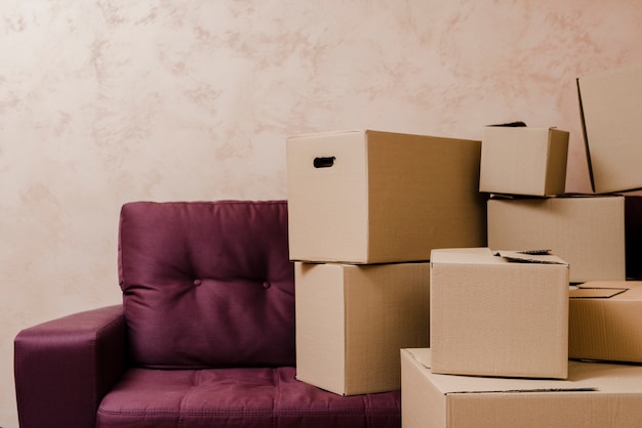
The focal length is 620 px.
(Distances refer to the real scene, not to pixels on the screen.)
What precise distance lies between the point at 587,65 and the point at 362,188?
110 centimetres

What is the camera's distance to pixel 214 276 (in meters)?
1.78

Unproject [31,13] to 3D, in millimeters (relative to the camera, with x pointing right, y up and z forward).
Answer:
(-959, 664, 2053)

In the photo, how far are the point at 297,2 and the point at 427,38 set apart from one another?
442 millimetres

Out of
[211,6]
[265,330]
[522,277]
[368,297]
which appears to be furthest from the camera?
[211,6]

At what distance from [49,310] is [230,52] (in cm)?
105

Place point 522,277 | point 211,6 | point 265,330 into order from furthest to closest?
point 211,6 > point 265,330 > point 522,277

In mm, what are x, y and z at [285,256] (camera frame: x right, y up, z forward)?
(-102, -123, 1789)

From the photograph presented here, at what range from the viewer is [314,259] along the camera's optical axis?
1.50 metres

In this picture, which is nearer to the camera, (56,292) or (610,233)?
(610,233)

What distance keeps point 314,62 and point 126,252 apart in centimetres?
86

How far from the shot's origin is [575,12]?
80.4 inches

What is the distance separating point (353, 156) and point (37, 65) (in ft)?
4.11

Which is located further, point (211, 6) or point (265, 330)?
point (211, 6)

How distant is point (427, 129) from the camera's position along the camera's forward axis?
2.06 meters

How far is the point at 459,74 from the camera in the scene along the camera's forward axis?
205cm

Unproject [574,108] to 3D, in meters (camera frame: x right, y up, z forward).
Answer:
(0.84, 0.35, 2.04)

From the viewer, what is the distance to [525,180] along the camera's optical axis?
59.6 inches

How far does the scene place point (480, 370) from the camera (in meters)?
1.13

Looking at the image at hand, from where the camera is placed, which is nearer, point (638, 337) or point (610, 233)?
point (638, 337)

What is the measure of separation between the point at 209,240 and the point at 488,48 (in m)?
1.11

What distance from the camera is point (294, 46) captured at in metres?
2.05

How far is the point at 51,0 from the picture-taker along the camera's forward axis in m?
2.05
